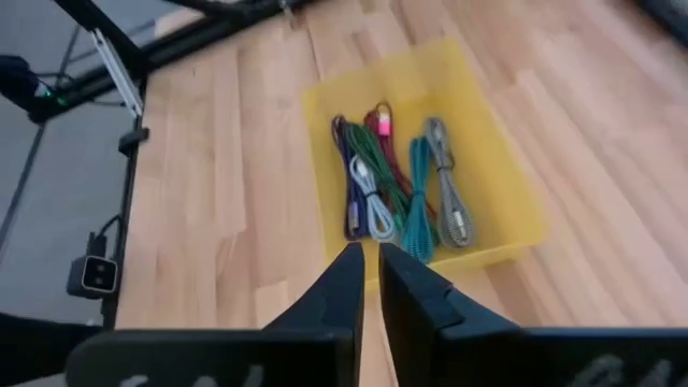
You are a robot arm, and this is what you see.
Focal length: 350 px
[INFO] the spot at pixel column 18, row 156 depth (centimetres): 230.5
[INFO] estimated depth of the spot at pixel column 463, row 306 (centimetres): 6.6
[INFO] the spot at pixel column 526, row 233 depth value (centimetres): 32.3
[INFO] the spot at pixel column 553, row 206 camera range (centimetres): 33.9
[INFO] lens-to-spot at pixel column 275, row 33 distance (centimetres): 61.1
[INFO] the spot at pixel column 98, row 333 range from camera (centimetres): 43.2
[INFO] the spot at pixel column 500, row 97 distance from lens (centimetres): 41.4
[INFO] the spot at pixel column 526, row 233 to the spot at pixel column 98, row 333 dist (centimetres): 50.7
